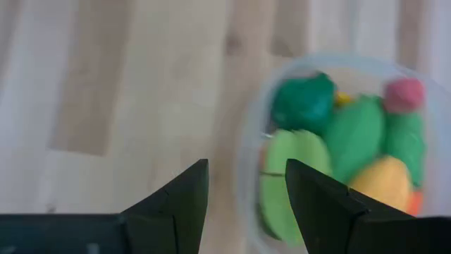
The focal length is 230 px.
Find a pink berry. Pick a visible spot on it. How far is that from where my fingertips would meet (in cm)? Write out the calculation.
Where the fingertips would meet: pixel (248, 167), depth ≈ 10.9 cm
Pink berry: pixel (404, 89), depth ≈ 17.0 cm
Forward = object depth − fingertip depth = 17.0 − 10.9 = 6.1 cm
Right of the fingertips ≈ 12.2 cm
Down from the fingertips ≈ -4.8 cm
Distance = √(forward² + right² + down²) = √(6.1² + 12.2² + (-4.8)²) = 14.5 cm
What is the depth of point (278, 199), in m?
0.151
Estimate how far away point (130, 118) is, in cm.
19.9
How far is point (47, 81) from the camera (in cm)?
19.3
